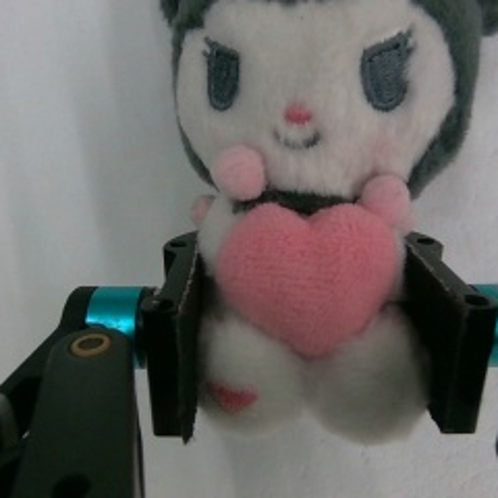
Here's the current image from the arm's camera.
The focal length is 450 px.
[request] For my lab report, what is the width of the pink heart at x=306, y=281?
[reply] 2.7 centimetres
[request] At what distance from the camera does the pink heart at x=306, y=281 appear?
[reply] 7.0 centimetres
